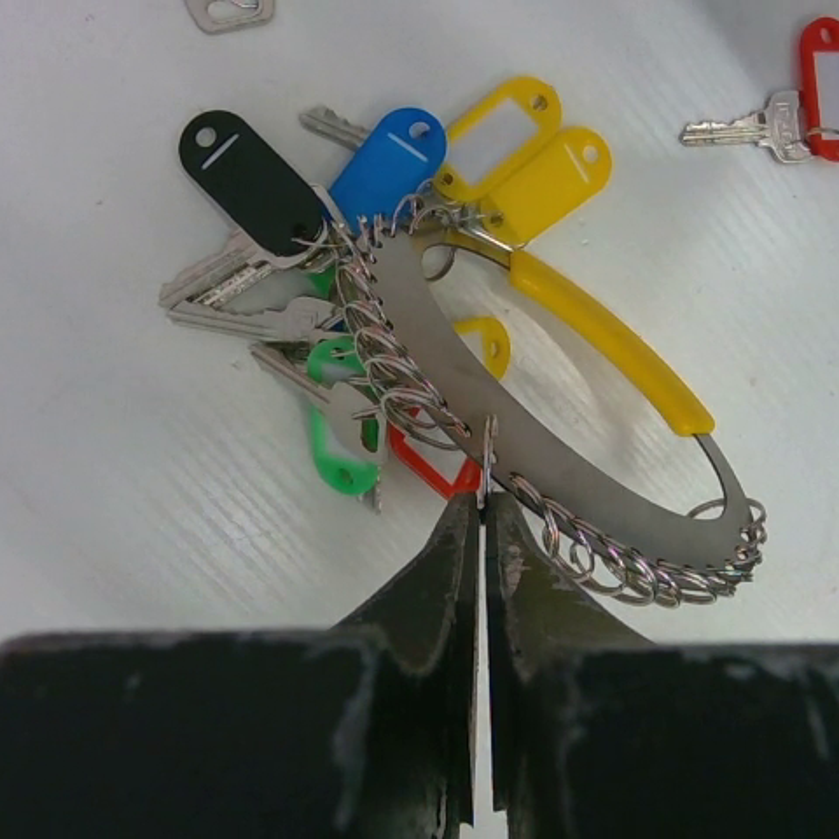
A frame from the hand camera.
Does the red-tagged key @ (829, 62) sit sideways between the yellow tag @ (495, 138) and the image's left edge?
No.
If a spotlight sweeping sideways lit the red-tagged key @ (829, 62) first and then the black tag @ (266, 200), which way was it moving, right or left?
Left.
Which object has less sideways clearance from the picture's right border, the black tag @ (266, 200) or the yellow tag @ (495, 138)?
The yellow tag.
